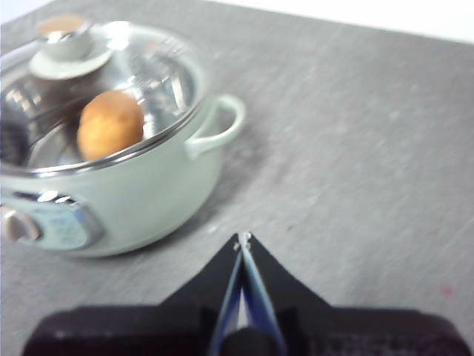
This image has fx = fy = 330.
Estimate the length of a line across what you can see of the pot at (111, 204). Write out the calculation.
True span ≈ 25.4 cm
Opposite edges: (119, 253), (124, 22)
Span in pixels = √((124 - 119)² + (253 - 22)²) = 231 px
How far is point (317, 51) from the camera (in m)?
0.626
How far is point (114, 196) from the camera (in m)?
0.273
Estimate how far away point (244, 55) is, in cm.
62.6
